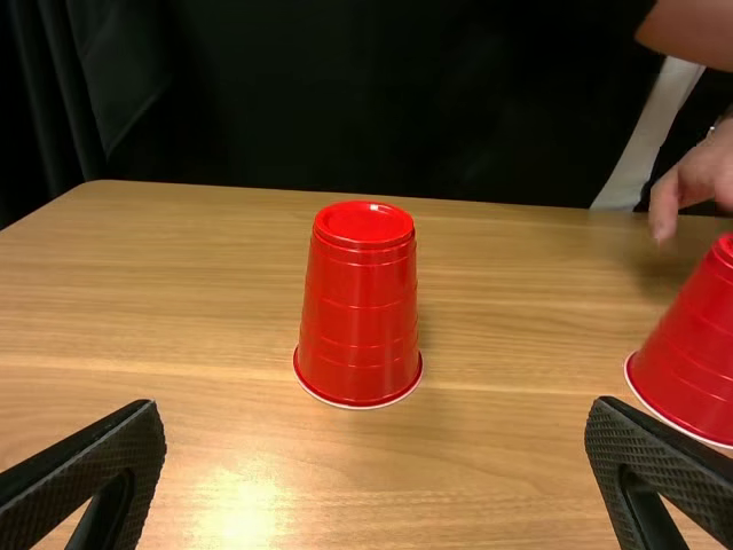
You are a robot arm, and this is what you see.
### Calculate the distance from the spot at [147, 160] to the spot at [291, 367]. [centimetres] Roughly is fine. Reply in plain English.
About 50 cm, straight-line.

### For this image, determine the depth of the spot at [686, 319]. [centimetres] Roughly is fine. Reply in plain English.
Approximately 28 cm.

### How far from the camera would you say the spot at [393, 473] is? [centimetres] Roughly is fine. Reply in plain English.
The depth is 25 cm.

